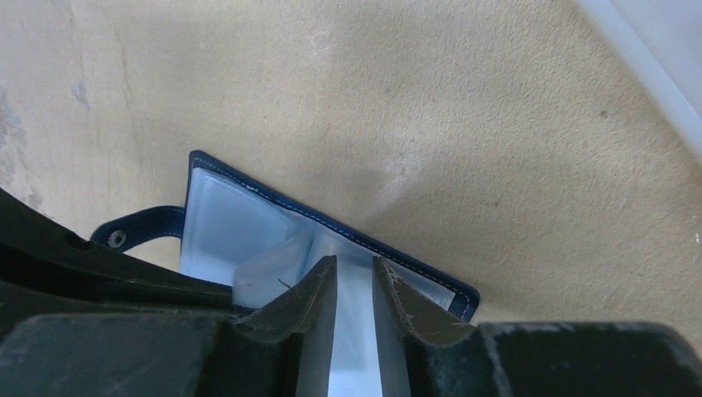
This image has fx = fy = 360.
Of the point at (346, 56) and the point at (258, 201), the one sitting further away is the point at (258, 201).
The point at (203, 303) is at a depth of 140 millimetres.
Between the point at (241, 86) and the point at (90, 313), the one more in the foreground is the point at (90, 313).
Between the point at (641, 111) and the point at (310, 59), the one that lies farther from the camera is the point at (310, 59).
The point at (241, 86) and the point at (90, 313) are 106 millimetres apart.
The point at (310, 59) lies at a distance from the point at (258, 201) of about 71 millimetres.
